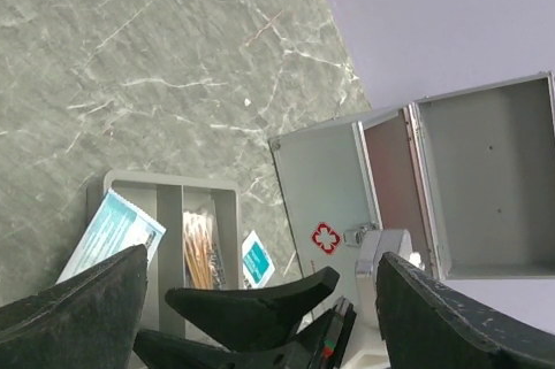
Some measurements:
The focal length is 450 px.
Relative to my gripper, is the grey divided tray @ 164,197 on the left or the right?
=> left
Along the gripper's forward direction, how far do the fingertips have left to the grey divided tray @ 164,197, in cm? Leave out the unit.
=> 17.1
